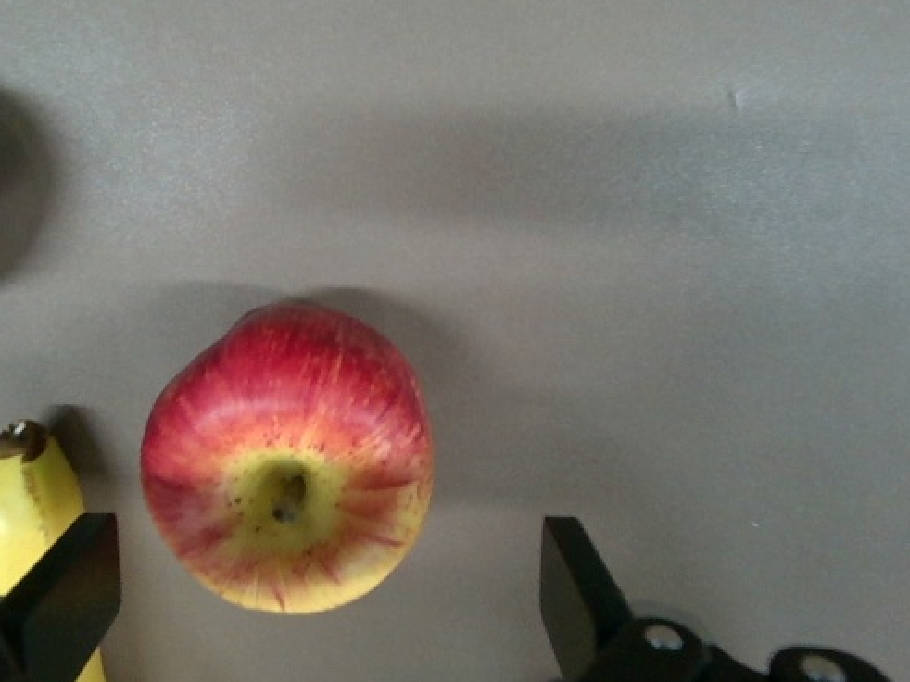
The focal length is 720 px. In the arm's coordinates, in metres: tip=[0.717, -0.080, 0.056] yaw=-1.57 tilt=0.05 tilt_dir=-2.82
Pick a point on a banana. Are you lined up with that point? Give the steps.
Banana: at (13, 536)
Spot straight below the gripper: (329, 555)
Error right in the picture ≈ -0.087 m
Error up in the picture ≈ -0.008 m, after correcting for the viewing angle (in raw pixels, the point is above the landing spot)
Picture right, in the arm's axes = (cos(yaw), sin(yaw)) = (cos(-1.57), sin(-1.57)) = (0.001, -1.000)
Picture up, in the arm's axes = (-sin(yaw), cos(yaw)) = (1.000, 0.001)
Move = error right · picture right + error up · picture up = -0.087 · (0.001, -1.000) + (-0.008) · (1.000, 0.001) = (-0.008, 0.087) m
Goal = tip + move = (0.717, -0.080) + (-0.008, 0.087) = (0.709, 0.007) m
Distance to move = √((-0.008)² + 0.087²) = 0.087 m
Lined up (within 0.02 m)? 0.087 ≥ 0.02, so no
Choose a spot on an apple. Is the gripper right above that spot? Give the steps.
Apple: at (286, 480)
Spot straight below the gripper: (329, 555)
Error right in the picture ≈ -0.010 m
Error up in the picture ≈ 0.019 m
Picture right, in the arm's axes = (cos(yaw), sin(yaw)) = (cos(-1.57), sin(-1.57)) = (0.001, -1.000)
Picture up, in the arm's axes = (-sin(yaw), cos(yaw)) = (1.000, 0.001)
Move = error right · picture right + error up · picture up = -0.010 · (0.001, -1.000) + 0.019 · (1.000, 0.001) = (0.019, 0.010) m
Goal = tip + move = (0.717, -0.080) + (0.019, 0.010) = (0.736, -0.070) m
Distance to move = √(0.019² + 0.010²) = 0.021 m
Lined up (within 0.02 m)? 0.021 ≥ 0.02, so no
